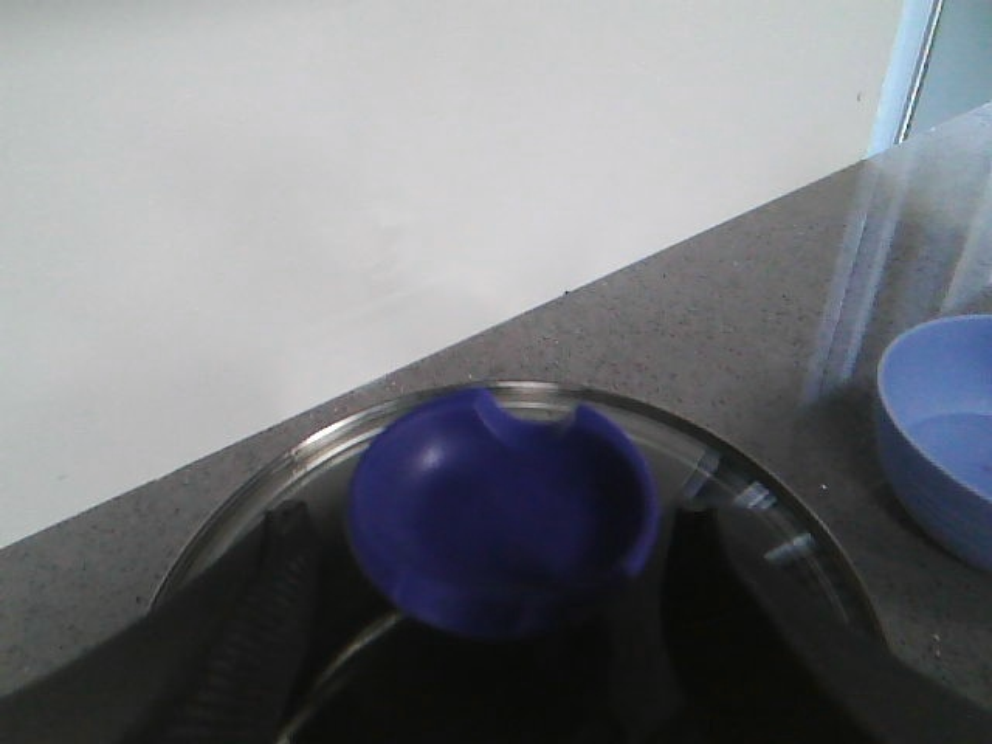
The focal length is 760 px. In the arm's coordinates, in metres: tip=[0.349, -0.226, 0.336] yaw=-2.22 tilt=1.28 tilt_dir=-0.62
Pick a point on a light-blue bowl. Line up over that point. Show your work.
Light-blue bowl: at (935, 371)
Where the gripper would land: (498, 642)
Gap right in the picture ≈ 0.227 m
Gap up in the picture ≈ 0.243 m
Picture right, in the arm's axes = (cos(yaw), sin(yaw)) = (cos(-2.22), sin(-2.22)) = (-0.605, -0.797)
Picture up, in the arm's axes = (-sin(yaw), cos(yaw)) = (0.797, -0.605)
Move = gap right × picture right + gap up × picture up = 0.227 × (-0.605, -0.797) + 0.243 × (0.797, -0.605) = (0.056, -0.328) m
New position = tip + move = (0.349, -0.226) + (0.056, -0.328) = (0.405, -0.554) m
Length of the move = √(0.056² + (-0.328)²) = 0.333 m
Lined up before the move (within 0.02 m)? 0.333 ≥ 0.02, so no
